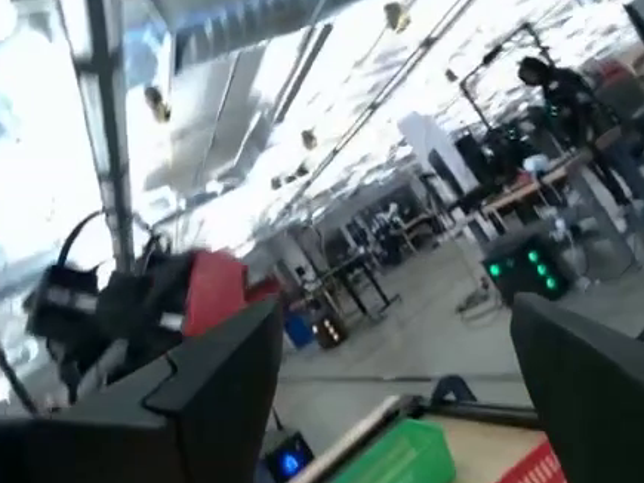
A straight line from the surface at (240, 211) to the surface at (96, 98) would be 2.87m long.
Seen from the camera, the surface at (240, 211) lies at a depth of 5.34m.
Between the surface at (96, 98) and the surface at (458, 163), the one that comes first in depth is the surface at (96, 98).
